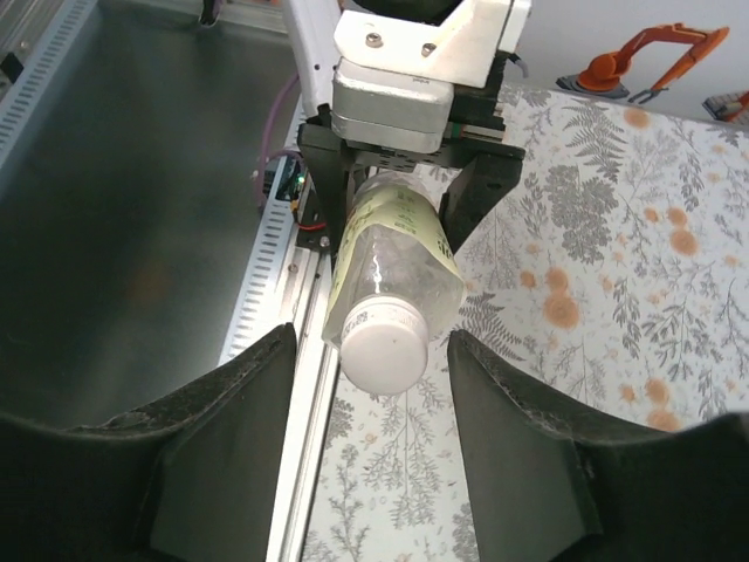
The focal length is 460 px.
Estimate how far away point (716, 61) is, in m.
0.70
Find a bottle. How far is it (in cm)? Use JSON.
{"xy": [399, 287], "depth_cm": 17.5}
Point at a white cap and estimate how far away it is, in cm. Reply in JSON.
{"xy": [386, 333], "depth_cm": 14.8}
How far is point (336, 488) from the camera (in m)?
0.47
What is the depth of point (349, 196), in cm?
26.2
